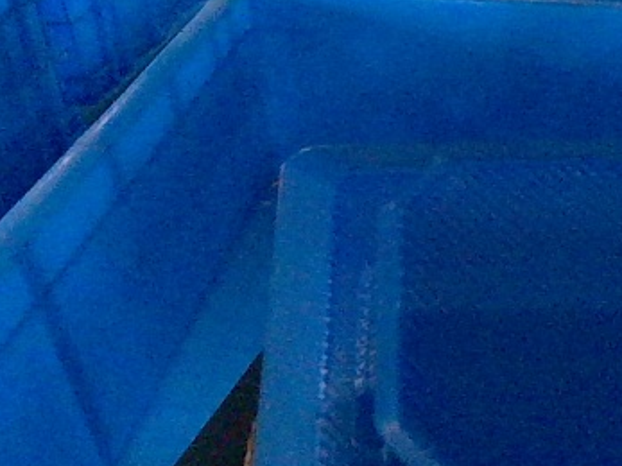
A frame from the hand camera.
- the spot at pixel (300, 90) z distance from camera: 0.528 m
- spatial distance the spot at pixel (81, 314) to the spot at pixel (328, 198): 0.290 m
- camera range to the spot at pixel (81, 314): 0.339 m
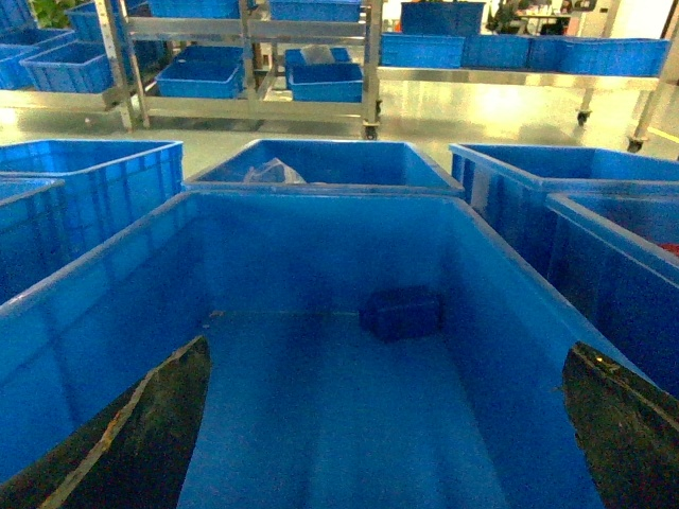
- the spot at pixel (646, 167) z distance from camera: 0.799 m
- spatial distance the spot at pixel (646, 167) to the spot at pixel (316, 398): 0.773 m
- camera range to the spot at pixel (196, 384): 0.094 m
